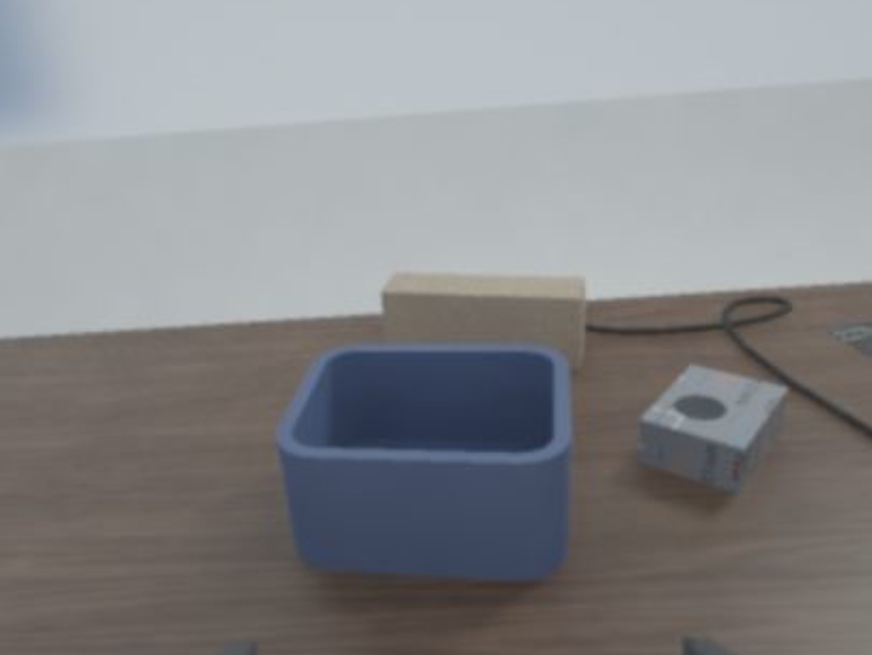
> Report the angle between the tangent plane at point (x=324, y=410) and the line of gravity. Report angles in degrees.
0 degrees
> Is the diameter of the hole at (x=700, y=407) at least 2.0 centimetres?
yes
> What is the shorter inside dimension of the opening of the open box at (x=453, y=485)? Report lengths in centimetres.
10.6 centimetres
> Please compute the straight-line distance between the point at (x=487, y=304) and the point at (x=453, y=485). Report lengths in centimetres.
23.2 centimetres
